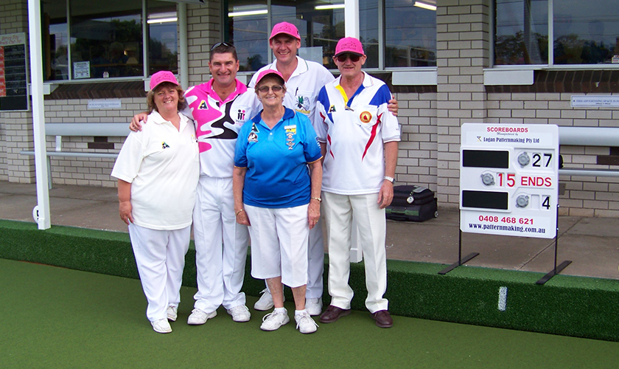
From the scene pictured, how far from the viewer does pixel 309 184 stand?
4.30 meters

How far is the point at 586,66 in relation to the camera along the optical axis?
6617 millimetres

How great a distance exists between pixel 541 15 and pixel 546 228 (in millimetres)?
3239

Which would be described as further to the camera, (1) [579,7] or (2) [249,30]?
(2) [249,30]

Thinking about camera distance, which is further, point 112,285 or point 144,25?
point 144,25

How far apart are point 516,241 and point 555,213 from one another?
1.24 m

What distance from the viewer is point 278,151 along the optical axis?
412cm

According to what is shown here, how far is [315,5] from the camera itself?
807cm

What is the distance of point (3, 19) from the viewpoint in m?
10.1

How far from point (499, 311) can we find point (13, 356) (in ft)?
10.3

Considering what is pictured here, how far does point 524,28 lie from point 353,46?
3.55m

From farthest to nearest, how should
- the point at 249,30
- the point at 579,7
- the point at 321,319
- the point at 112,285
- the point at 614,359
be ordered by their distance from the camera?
the point at 249,30 > the point at 579,7 > the point at 112,285 > the point at 321,319 > the point at 614,359

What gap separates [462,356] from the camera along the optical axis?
3908mm

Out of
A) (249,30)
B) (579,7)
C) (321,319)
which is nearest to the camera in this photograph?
(321,319)

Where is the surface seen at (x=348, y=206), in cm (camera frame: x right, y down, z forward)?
(26, 15, 441)

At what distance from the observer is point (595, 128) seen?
644cm

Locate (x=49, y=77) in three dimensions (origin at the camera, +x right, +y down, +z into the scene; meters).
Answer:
(-4.02, -1.65, 10.10)

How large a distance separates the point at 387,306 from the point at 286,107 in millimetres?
1533

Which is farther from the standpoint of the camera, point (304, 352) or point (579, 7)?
point (579, 7)

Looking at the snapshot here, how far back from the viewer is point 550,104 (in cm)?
677

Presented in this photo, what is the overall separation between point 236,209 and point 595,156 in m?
4.08

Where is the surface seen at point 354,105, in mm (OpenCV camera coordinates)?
(293, -513, 4223)

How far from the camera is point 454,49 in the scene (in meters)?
7.10
